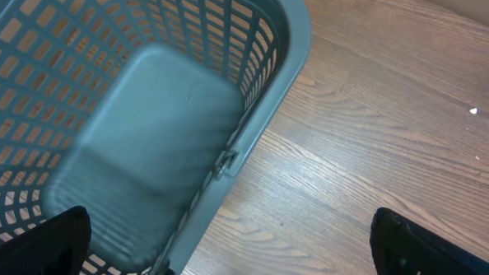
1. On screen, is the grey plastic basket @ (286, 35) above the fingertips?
Yes.
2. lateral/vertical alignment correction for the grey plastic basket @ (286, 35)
Just 5.0 centimetres right and 4.3 centimetres up.
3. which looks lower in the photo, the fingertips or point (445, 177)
The fingertips are lower in the photo.
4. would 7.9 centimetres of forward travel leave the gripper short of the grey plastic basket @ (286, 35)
yes
